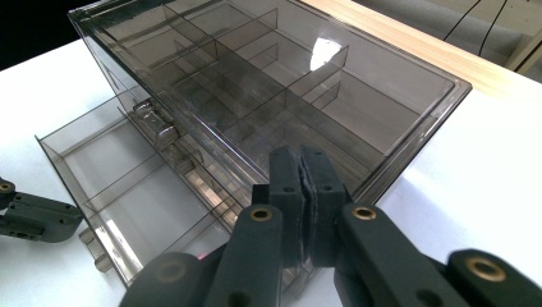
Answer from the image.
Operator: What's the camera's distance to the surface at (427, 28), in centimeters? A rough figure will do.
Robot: Close to 136 centimeters.
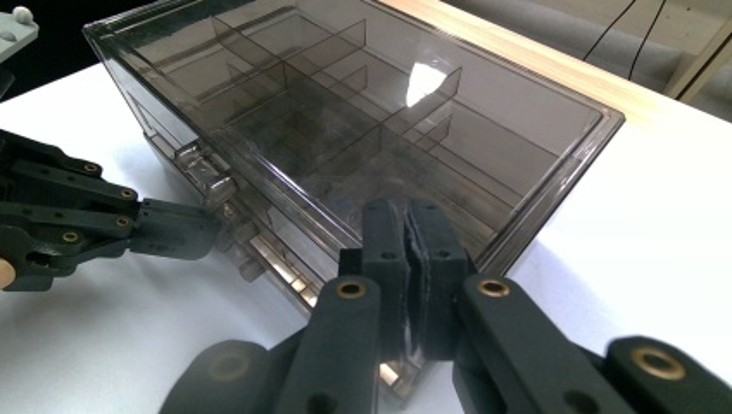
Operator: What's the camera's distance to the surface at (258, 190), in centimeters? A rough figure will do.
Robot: Close to 13 centimeters.
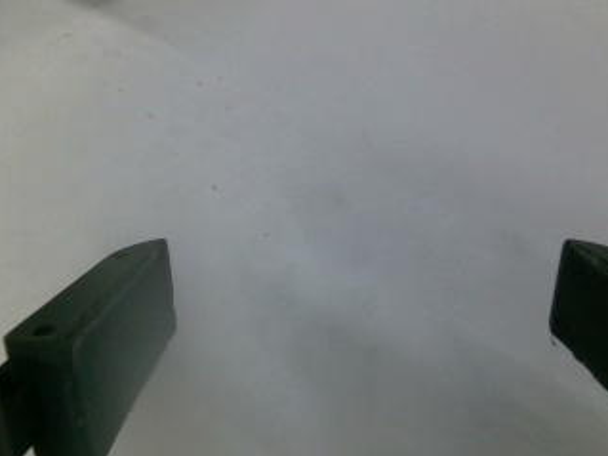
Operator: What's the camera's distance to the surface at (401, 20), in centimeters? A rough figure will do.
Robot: Close to 21 centimeters.
